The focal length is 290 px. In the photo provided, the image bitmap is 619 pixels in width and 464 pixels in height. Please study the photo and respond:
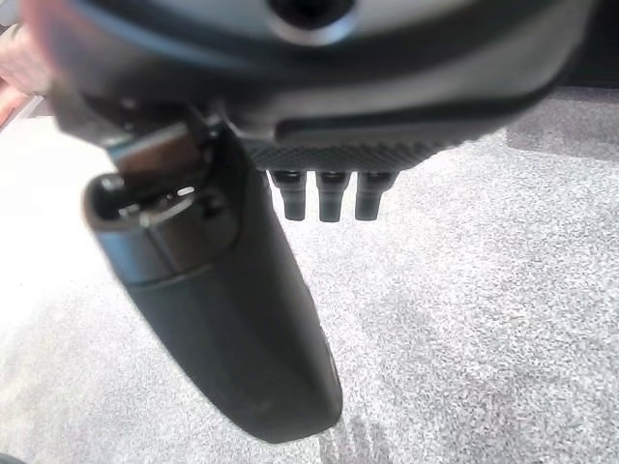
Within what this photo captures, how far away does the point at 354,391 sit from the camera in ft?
1.442

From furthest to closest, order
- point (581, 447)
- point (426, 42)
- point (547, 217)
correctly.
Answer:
point (547, 217) → point (581, 447) → point (426, 42)

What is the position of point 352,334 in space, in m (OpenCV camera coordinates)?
(0.071, 0.153, 0.475)

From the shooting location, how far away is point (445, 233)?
0.485m

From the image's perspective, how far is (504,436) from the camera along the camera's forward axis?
343 mm

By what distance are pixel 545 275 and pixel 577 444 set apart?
0.648ft

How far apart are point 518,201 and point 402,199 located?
0.179 meters

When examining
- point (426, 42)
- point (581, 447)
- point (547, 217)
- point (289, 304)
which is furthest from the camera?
point (547, 217)

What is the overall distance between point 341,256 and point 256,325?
498mm

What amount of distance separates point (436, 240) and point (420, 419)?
26.5 centimetres

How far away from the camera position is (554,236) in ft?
1.364

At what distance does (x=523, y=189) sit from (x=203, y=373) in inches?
21.77

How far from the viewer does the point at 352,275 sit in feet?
1.720

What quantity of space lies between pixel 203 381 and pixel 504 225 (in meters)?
0.507

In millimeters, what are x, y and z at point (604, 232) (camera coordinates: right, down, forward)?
(398, -11, 393)

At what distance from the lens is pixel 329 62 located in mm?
45

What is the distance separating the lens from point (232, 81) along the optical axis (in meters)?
0.047

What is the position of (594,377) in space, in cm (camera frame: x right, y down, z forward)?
(32.9, 15.7, 33.3)

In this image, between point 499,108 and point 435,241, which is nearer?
point 499,108

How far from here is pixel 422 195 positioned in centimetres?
54.1

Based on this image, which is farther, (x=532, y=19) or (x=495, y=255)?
(x=495, y=255)

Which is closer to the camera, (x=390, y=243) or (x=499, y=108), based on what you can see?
(x=499, y=108)

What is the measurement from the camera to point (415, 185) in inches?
21.98
